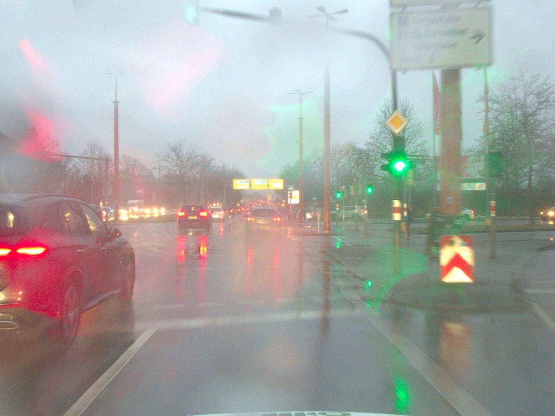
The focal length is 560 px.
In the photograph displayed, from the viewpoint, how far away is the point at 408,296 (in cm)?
955

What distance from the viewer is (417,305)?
30.9 feet

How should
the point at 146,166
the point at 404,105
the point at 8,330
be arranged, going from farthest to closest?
the point at 146,166, the point at 404,105, the point at 8,330

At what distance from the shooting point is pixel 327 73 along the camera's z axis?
37.9 ft

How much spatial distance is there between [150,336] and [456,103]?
767cm

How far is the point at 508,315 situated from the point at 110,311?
6.20m

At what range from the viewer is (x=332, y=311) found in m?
8.45

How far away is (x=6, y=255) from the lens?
493cm

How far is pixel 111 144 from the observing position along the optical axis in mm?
44335

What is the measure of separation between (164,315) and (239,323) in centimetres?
111

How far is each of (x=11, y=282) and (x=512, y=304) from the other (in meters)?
7.49

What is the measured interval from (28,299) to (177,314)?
3.28 meters

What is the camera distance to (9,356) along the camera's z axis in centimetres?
479

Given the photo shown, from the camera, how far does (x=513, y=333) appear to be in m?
9.05

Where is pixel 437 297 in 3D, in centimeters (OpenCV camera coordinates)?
(269, 143, 940)

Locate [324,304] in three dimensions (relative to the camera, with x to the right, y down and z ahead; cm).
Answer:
(78, 152, 925)

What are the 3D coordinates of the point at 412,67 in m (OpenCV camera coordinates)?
(2.70, -2.67, 11.13)

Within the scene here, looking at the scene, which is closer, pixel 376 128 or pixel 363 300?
pixel 363 300

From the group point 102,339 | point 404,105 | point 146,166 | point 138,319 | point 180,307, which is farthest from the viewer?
point 146,166

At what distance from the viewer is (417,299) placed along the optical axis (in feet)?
31.0

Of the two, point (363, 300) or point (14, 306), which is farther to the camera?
point (363, 300)

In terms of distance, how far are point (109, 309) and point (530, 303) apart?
6.50m

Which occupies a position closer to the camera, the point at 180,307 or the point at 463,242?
the point at 180,307
